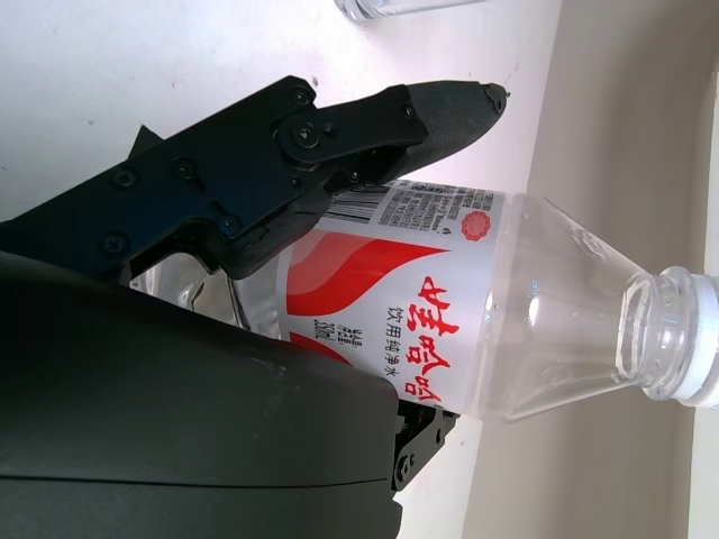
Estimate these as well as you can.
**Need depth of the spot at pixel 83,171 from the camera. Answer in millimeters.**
I'd estimate 135 mm.

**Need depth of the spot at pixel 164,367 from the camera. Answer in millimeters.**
I'd estimate 56 mm.

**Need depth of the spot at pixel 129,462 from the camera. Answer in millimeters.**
I'd estimate 52 mm.

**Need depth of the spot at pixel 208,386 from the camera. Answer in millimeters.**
I'd estimate 61 mm.

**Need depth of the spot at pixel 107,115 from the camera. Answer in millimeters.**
I'd estimate 137 mm.

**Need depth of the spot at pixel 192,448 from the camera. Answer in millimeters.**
I'd estimate 58 mm.

